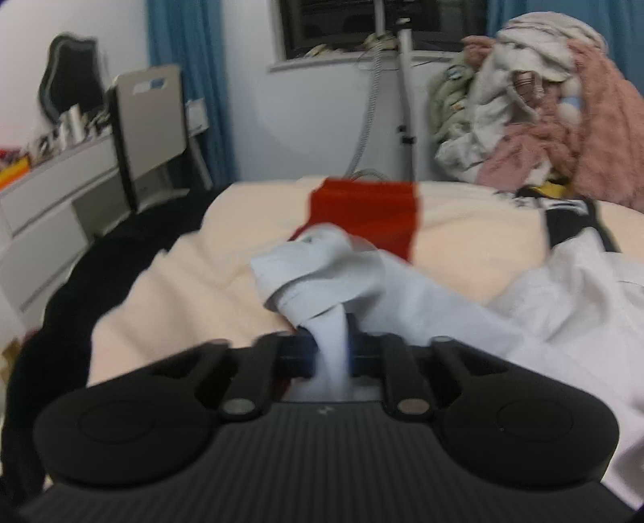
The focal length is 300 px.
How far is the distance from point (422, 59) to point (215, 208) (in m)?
1.195

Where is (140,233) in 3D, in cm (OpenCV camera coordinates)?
(-16.6, -1.4, 22.9)

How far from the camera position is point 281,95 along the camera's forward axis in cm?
139.9

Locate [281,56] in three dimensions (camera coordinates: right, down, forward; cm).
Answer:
(-23.4, -99.8, 130.2)

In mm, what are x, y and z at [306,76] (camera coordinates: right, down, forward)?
(-101, -860, 1307)

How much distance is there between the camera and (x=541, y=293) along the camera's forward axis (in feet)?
0.547

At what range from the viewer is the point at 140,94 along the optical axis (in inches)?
29.62

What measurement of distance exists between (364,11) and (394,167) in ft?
2.778

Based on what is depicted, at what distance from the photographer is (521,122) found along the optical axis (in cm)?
70.1

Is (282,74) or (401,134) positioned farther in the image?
(282,74)

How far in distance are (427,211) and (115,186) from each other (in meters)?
1.169

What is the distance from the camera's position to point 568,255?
0.548ft

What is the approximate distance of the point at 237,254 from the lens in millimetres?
229

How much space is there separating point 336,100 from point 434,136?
0.531 meters

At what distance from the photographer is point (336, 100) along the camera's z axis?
1323 millimetres

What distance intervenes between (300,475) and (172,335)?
12.4cm

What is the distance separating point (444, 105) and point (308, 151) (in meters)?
0.768

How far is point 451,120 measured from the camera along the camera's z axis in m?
0.916

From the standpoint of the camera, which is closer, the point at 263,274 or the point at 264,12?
the point at 263,274

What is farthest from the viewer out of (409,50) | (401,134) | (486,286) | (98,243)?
(401,134)

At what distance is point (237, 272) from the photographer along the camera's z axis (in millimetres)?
210

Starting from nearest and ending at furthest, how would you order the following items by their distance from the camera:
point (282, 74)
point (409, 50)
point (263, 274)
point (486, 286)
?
point (263, 274) → point (486, 286) → point (409, 50) → point (282, 74)
